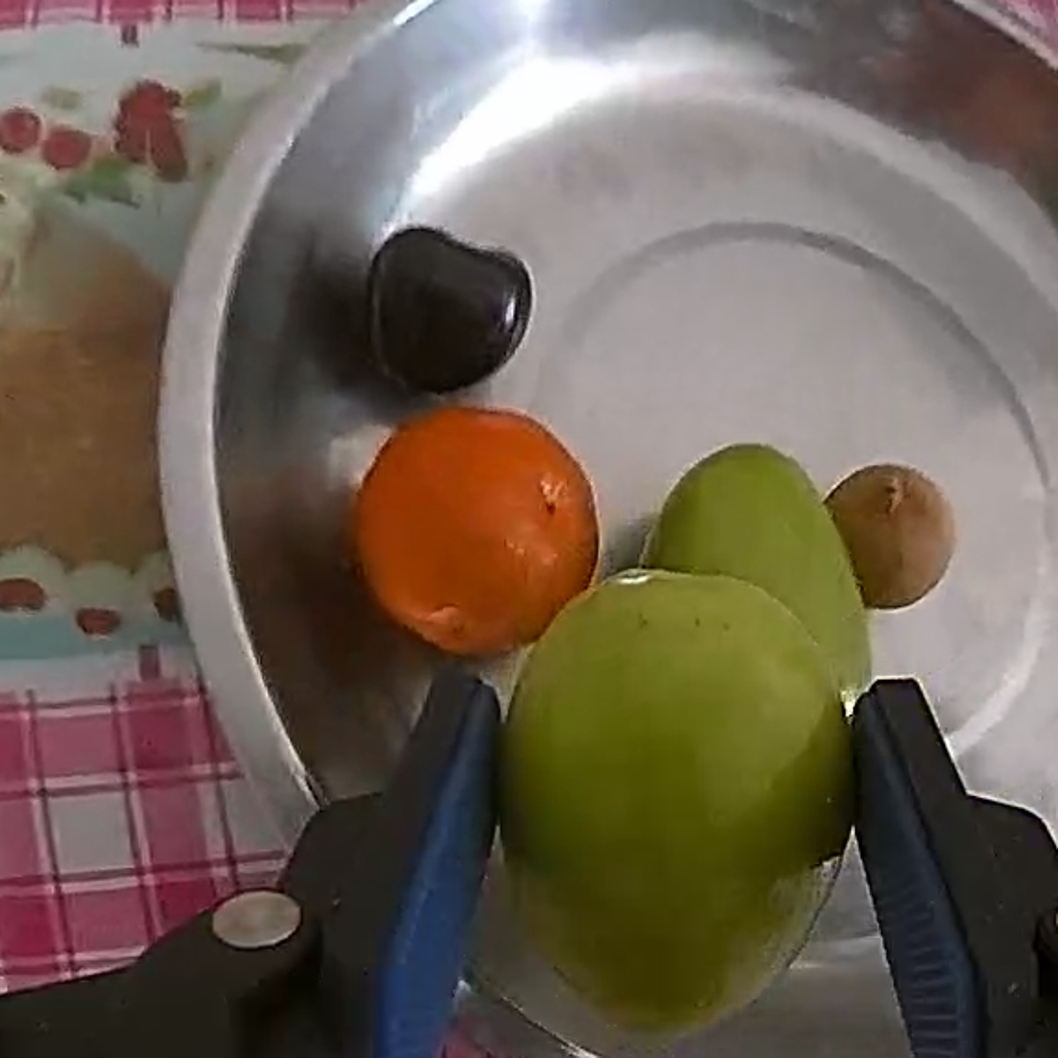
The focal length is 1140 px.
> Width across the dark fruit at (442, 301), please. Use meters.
About 0.026 meters across.
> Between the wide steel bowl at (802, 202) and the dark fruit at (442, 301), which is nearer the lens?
The dark fruit, I think.
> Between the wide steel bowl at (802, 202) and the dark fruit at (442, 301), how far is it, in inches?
It comes to 3.7 inches.
